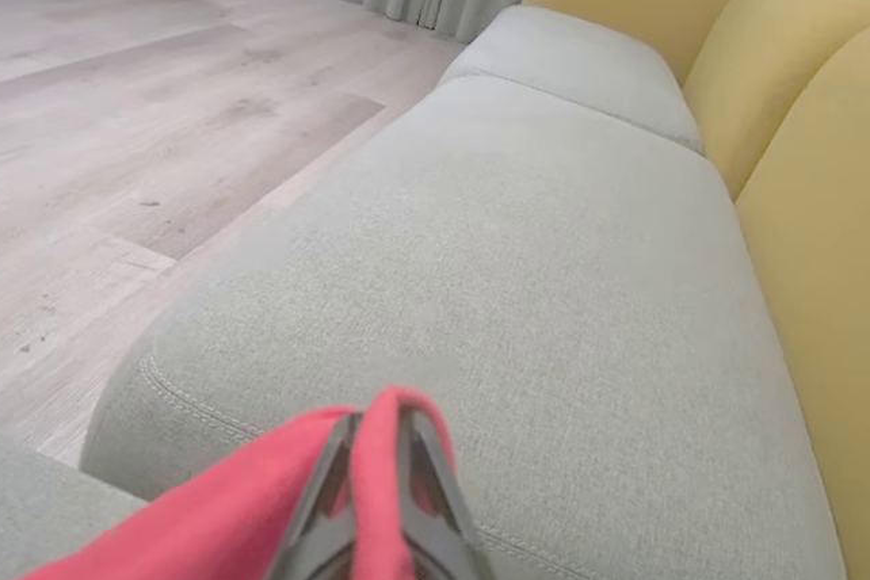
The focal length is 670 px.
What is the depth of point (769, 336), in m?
0.693
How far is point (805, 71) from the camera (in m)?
1.157
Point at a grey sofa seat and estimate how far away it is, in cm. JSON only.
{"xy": [507, 264], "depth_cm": 62.1}
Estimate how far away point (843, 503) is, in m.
0.559
